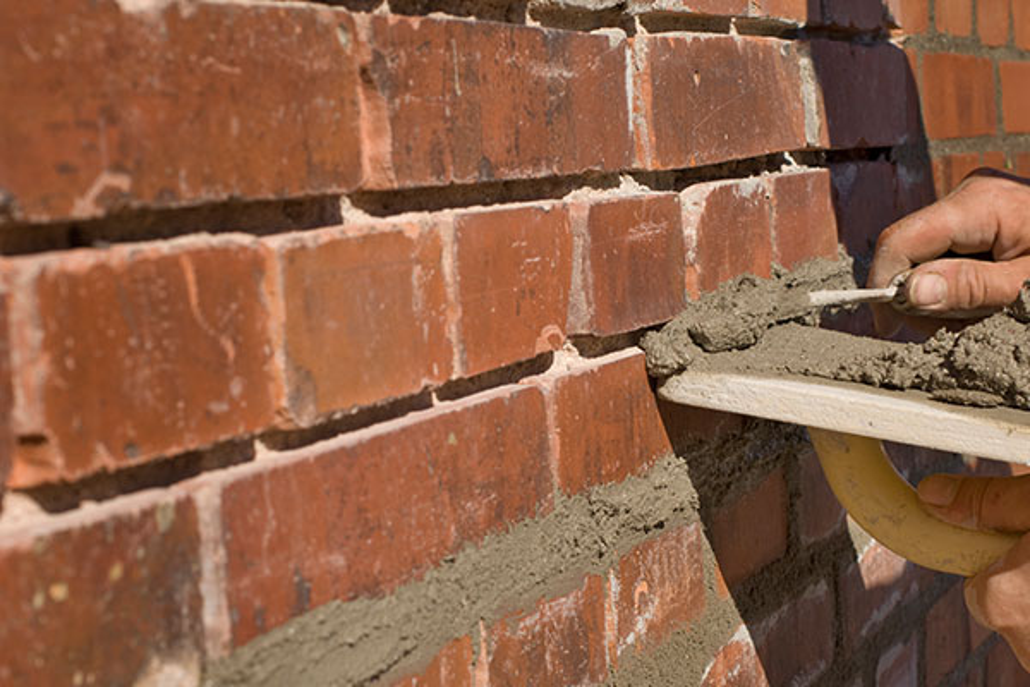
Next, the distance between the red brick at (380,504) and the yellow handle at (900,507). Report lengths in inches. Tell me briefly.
Roughly 13.5 inches in a straight line.
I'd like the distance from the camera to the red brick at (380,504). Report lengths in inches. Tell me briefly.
The depth is 29.2 inches.
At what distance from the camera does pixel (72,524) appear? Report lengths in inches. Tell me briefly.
The camera is 24.9 inches from pixel (72,524).
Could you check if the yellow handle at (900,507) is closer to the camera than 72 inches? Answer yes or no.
Yes
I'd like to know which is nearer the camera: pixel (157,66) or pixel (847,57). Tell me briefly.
That's pixel (157,66).
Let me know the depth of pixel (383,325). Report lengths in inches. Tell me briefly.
29.3 inches.
